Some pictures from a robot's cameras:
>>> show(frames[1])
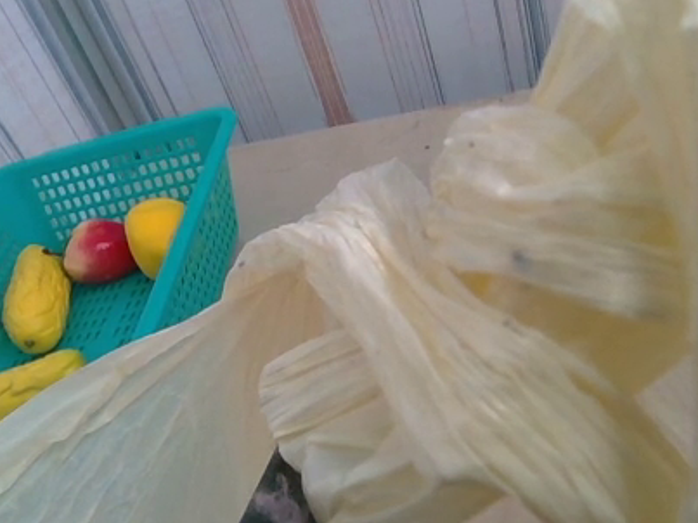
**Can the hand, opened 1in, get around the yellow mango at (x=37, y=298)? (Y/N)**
N

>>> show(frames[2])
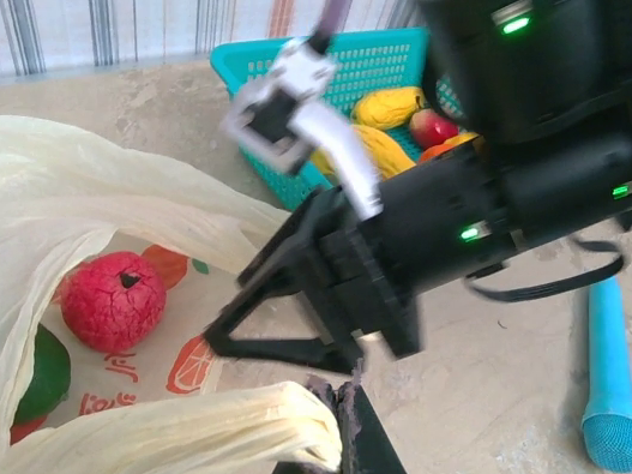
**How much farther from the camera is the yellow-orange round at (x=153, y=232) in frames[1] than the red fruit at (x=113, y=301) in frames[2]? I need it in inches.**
9.0

